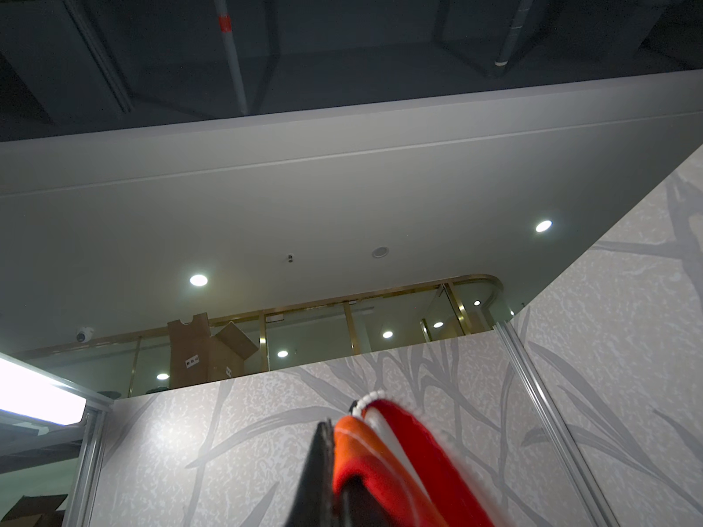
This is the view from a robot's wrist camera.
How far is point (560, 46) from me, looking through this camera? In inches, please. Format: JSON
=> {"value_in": 83.7}
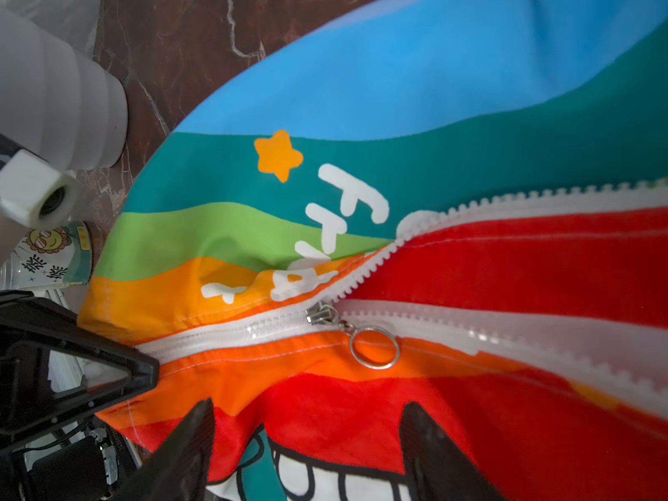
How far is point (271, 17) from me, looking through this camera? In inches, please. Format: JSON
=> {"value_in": 6.8}
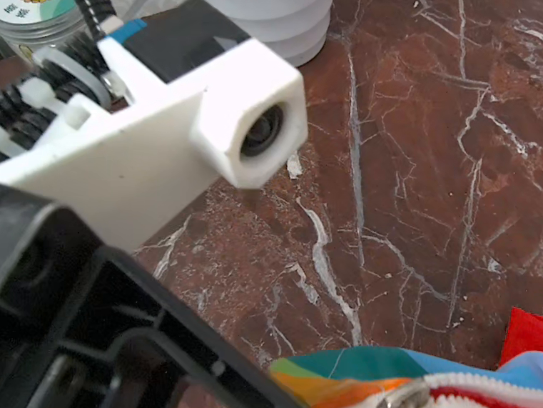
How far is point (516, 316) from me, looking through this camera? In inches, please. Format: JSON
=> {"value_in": 11.7}
